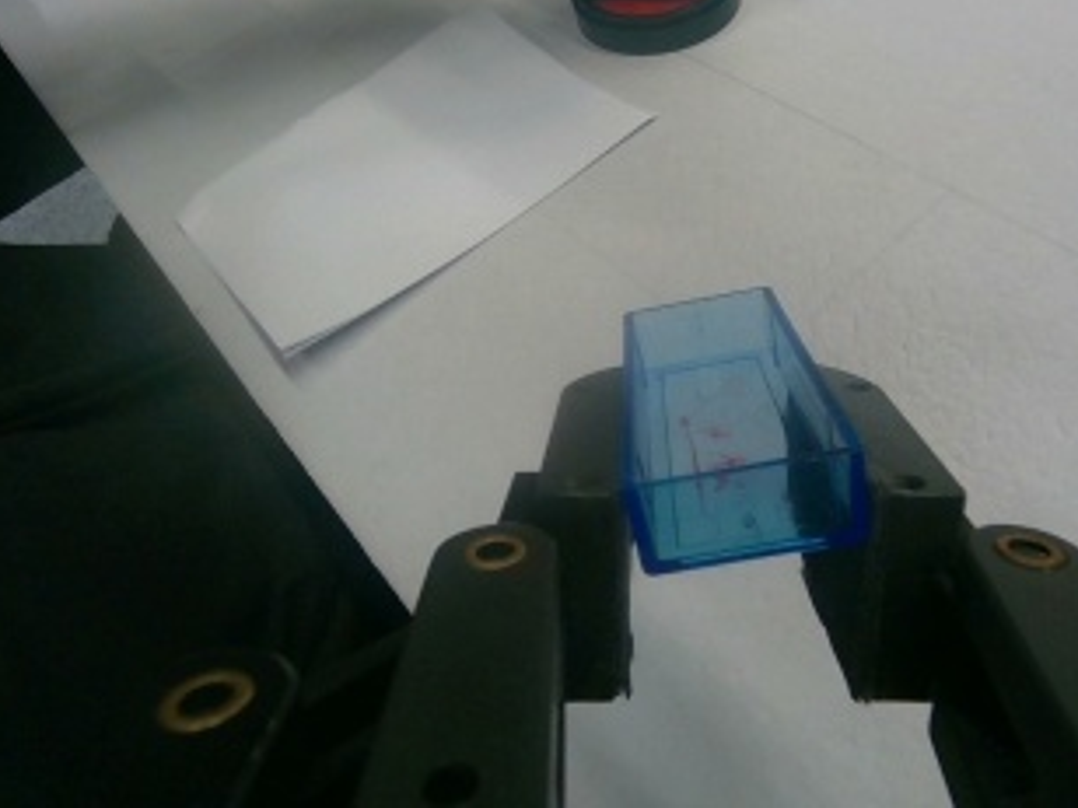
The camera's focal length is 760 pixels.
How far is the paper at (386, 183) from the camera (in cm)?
28.2
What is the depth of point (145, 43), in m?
0.355
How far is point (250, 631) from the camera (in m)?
0.229
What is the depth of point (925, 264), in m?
0.225
